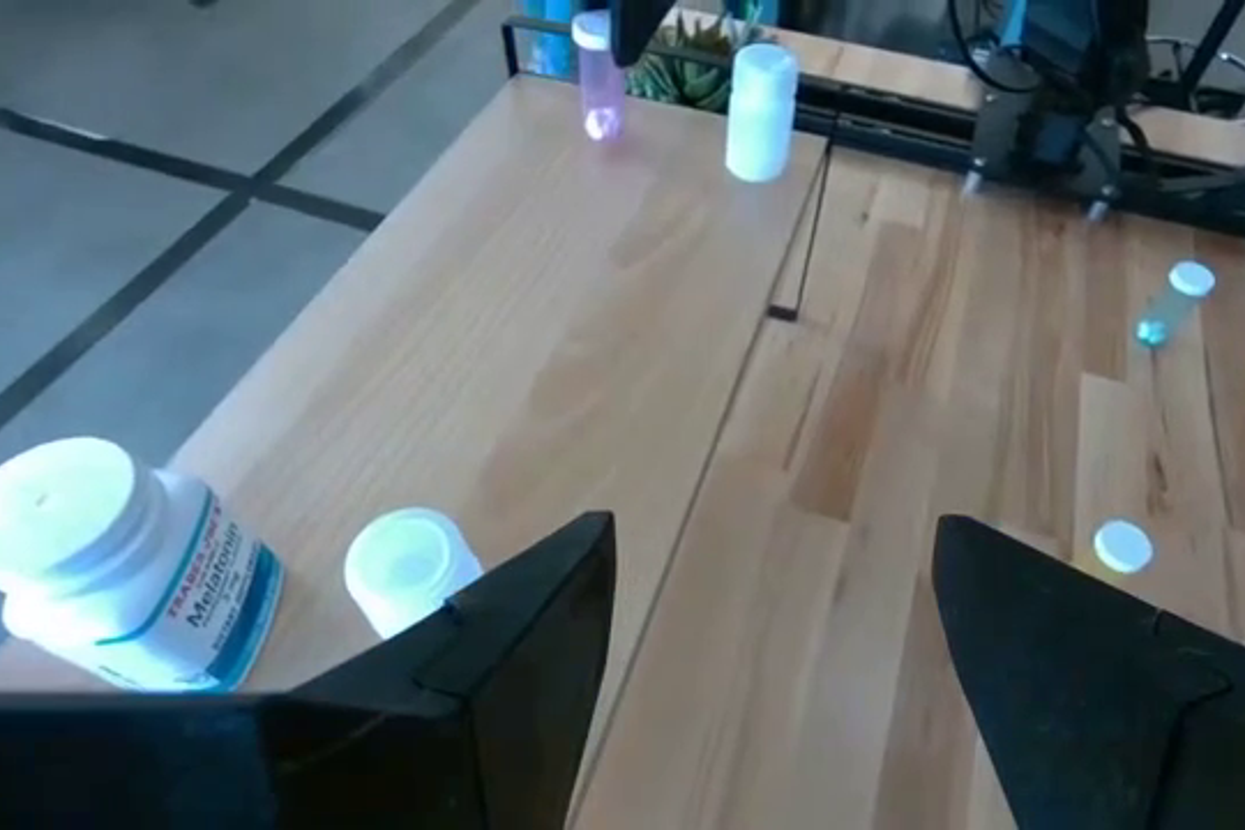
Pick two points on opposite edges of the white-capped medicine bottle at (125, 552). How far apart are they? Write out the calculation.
Real size: about 5.6 cm
Endpoints: (77, 666), (160, 470)
Size in pixels = sqrt((160 - 77)^2 + (666 - 470)^2) = 213 px
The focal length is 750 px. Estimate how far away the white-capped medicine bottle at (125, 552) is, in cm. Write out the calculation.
Distance = focal length * real size / size in pixels = 750 * 5.6 / 213 = 19.7 cm
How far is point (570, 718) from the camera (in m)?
0.083
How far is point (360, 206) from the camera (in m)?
1.868
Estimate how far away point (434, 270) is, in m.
0.349
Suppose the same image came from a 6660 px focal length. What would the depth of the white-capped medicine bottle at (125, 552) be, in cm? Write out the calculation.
Distance = focal length * real size / size in pixels = 6660 * 5.6 / 213 = 175.1 cm
